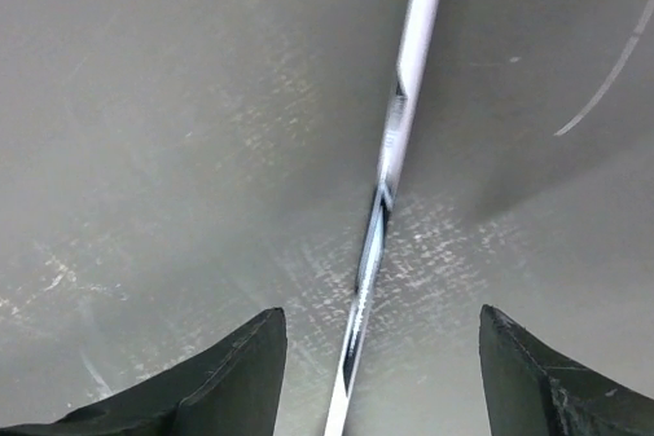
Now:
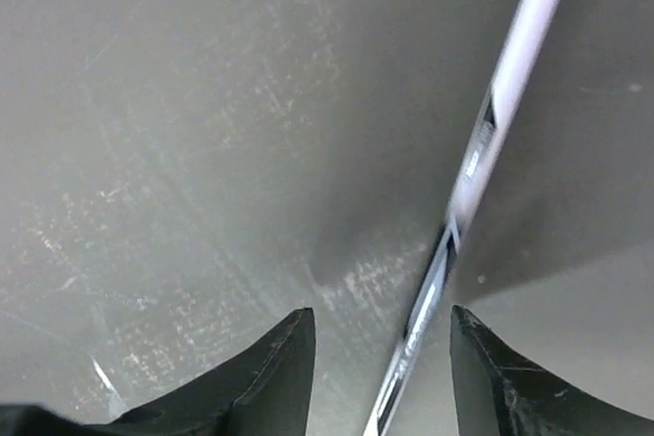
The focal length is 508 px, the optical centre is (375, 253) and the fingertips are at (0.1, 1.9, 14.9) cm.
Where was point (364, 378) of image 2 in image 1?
[329, 342]
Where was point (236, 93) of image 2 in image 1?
[193, 93]
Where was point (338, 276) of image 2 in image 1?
[296, 247]
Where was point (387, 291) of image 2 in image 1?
[339, 257]
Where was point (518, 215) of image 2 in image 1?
[440, 175]
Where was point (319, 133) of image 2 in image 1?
[266, 122]
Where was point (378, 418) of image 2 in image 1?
[344, 378]
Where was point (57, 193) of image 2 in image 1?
[43, 198]
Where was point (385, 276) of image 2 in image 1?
[336, 243]
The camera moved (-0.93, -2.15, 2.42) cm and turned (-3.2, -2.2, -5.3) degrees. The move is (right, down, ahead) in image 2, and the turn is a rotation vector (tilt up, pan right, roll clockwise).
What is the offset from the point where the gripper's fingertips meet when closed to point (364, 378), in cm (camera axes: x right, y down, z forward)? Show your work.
Match in image 1: (329, 342)
Lens distortion: small
With the camera's turn undone = (329, 342) rotated by (3.2, 2.2, 5.3) degrees = (342, 309)
Shift in y = 309 − 378 = -69 px
Pixels from centre = 309 − 253 = 56 px
Depth = (focal length × move down − pixels from centre × move ahead) / shift = (508 × (-2.15) − 56 × 2.42) / (-69) = (-1092.2 − 135.52) / (-69) = -1227.72 / (-69) = 17.8 cm
Right of the camera = (x − centre x) × depth / focal length = (364 − 375) × 17.8 / 508 = -0.4 cm
Down from the camera = (y − centre y) × depth / focal length = (378 − 253) × 17.8 / 508 = 4.4 cm
Offset = (right, down, depth) − fingertips = (-0.4, 4.4, 17.8) − (0.1, 1.9, 14.9) = (-0.5, 2.5, 2.9) cm
Would the fingertips close on that exact spot? no
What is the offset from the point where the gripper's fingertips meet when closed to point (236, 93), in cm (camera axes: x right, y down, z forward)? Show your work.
Match in image 1: (193, 93)
Lens distortion: small
With the camera's turn undone = (193, 93) rotated by (3.2, 2.2, 5.3) degrees = (228, 48)
Shift in y = 48 − 93 = -45 px
Pixels from centre = 48 − 253 = -205 px
Depth = (focal length × move down − pixels from centre × move ahead) / shift = (508 × (-2.15) − (-205) × 2.42) / (-45) = (-1092.2 − (-496.1)) / (-45) = -596.1 / (-45) = 13.2 cm
Right of the camera = (x − centre x) × depth / focal length = (236 − 375) × 13.2 / 508 = -3.6 cm
Down from the camera = (y − centre y) × depth / focal length = (93 − 253) × 13.2 / 508 = -4.2 cm
Offset = (right, down, depth) − fingertips = (-3.6, -4.2, 13.2) − (0.1, 1.9, 14.9) = (-3.7, -6.1, -1.7) cm
Would the fingertips close on that exact spot? no
